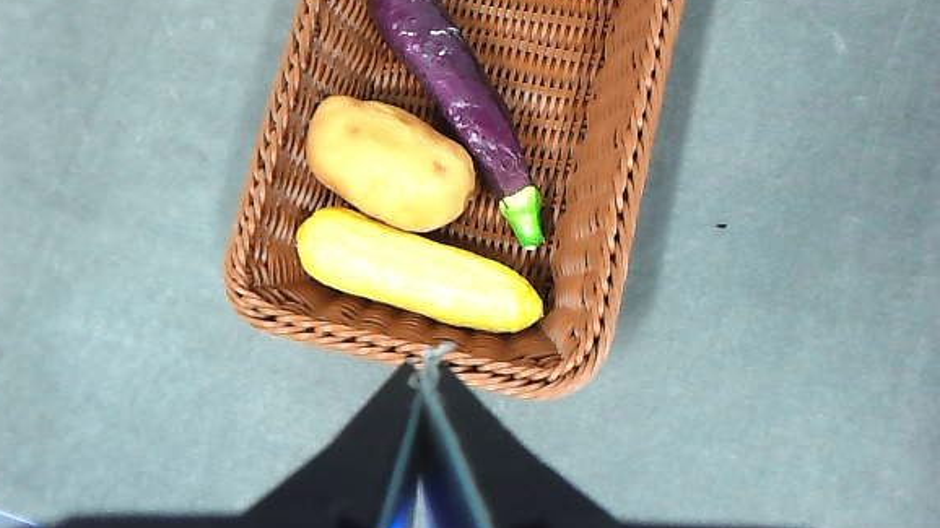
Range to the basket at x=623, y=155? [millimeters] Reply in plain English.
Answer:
From the viewpoint of this photo, the basket at x=623, y=155 is 354 mm away.
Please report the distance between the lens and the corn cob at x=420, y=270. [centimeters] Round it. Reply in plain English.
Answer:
In this image, the depth of the corn cob at x=420, y=270 is roughly 37 cm.
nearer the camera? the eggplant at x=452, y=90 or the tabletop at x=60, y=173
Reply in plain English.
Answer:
Between the tabletop at x=60, y=173 and the eggplant at x=452, y=90, the nearer to the camera turns out to be the eggplant.
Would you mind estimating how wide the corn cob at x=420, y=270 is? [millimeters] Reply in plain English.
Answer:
A grasp on the corn cob at x=420, y=270 requires a jaw opening of about 38 mm.
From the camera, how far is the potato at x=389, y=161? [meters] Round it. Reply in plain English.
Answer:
The estimated depth of the potato at x=389, y=161 from the camera is 0.36 m.
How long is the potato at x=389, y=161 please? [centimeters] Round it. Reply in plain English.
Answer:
End to end, the potato at x=389, y=161 spans about 9 cm.
